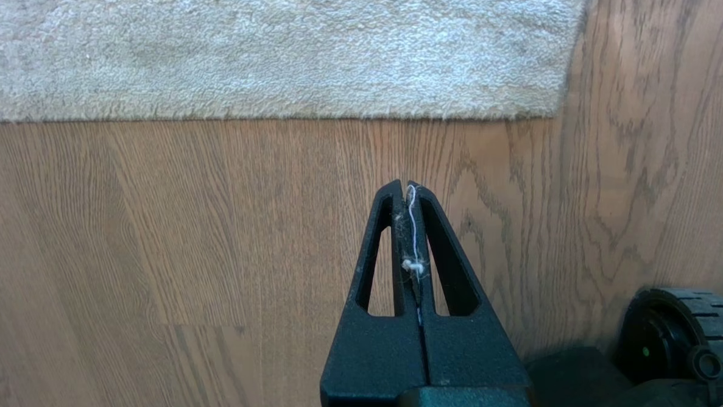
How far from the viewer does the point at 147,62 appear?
41.3 cm

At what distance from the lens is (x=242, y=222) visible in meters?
0.49

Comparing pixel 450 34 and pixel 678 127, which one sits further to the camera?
pixel 678 127

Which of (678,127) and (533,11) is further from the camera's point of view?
(678,127)

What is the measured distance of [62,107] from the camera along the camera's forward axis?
1.436 ft

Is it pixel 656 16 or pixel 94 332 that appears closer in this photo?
pixel 656 16

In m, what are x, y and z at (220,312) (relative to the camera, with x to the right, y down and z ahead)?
(-0.193, 0.150, 0.542)

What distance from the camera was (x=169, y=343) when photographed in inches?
22.44

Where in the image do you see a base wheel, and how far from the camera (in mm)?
(681, 332), 415 mm

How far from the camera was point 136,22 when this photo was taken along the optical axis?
0.40 meters

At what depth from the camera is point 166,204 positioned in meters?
0.48

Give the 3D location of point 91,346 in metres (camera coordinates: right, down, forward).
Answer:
(-0.397, 0.210, 0.582)

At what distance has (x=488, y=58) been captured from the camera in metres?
0.38

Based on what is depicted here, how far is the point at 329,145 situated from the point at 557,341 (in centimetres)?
40.2

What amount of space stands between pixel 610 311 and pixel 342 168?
0.40 meters

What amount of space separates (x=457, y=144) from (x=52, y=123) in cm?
45.4

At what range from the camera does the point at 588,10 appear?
0.38 meters
